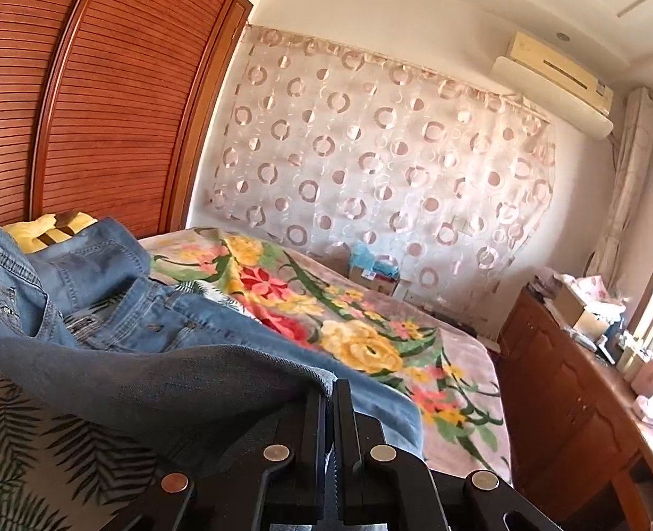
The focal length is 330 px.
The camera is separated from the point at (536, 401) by 1.25m.
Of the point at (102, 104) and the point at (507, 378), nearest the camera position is the point at (102, 104).
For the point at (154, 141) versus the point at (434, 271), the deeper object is the point at (434, 271).
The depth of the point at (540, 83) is 1.44m.
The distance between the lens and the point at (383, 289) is 1.87m.
